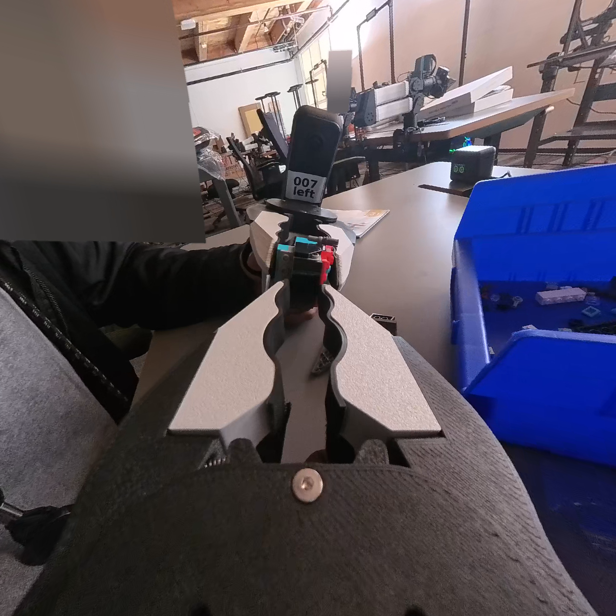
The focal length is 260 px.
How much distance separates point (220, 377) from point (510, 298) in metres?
0.280

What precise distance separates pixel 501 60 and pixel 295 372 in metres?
4.803

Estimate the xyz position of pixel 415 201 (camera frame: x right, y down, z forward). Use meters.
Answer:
(0.223, -0.219, 0.533)

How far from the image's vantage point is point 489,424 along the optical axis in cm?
15.0

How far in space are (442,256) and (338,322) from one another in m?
0.308

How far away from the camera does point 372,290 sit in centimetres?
32.0

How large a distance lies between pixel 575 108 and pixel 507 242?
13.173 ft

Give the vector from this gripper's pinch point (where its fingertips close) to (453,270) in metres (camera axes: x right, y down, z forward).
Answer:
(0.134, -0.019, 0.082)

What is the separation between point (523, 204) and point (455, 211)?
0.762 ft

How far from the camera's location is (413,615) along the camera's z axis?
4.0cm

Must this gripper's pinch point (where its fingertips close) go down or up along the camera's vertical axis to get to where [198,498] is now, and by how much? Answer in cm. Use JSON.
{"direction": "down", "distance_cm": 5.0}

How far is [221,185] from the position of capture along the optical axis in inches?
71.53

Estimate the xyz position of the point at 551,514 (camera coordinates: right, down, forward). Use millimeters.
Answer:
(123, 104, 131)

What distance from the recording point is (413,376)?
80 millimetres

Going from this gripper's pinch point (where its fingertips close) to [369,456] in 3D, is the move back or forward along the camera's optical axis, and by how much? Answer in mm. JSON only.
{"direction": "back", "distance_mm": 94}

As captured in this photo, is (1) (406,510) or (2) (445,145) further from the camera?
(2) (445,145)

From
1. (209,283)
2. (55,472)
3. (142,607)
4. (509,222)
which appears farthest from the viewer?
(209,283)

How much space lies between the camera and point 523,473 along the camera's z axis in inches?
5.75

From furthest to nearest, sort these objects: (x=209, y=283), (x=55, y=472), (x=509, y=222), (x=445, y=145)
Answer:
1. (x=445, y=145)
2. (x=209, y=283)
3. (x=509, y=222)
4. (x=55, y=472)

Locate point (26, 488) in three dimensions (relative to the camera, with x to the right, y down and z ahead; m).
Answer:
(-0.199, 0.128, 0.183)

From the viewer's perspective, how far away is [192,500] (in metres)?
0.048

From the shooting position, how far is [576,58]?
1.977 meters

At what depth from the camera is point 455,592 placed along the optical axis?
0.039 metres

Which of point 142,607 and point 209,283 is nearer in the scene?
point 142,607

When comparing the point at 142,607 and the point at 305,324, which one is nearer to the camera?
the point at 142,607

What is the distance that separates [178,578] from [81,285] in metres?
0.374

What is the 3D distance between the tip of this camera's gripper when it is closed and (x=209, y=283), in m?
0.221
